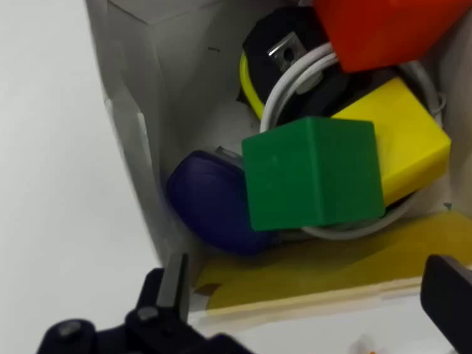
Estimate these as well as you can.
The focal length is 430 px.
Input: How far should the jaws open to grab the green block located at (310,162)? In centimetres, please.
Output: 6.8
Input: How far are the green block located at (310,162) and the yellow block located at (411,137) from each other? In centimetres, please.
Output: 7.3
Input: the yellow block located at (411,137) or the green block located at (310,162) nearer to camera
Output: green block
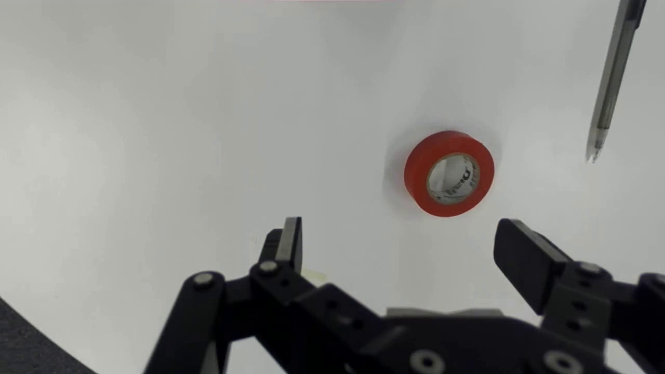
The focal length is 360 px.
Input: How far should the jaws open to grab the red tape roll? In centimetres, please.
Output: 6.4
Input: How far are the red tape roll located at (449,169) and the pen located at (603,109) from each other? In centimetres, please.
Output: 13.0
